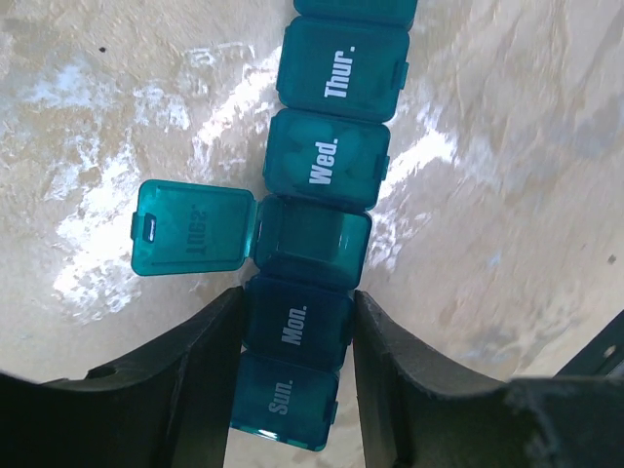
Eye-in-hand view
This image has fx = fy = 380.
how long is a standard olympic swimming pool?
an olympic swimming pool is 50 metres long.
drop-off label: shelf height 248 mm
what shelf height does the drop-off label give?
248 mm
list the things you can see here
pill organiser, gripper fingers, mottled beige surface
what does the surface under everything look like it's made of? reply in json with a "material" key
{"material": "stone or concrete"}
the flipped-open lid at (193, 229), width
41 millimeters
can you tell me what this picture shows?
a dark two-fingered gripper is at a teal weekly pill organiser with one lid open, lying on a mottled beige surface.
